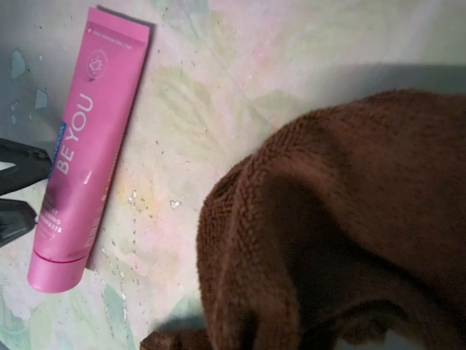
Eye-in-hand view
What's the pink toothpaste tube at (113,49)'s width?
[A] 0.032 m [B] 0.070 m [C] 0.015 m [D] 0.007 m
A
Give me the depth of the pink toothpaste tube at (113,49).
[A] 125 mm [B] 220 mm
A
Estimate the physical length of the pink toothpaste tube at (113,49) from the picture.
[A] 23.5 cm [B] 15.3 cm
B
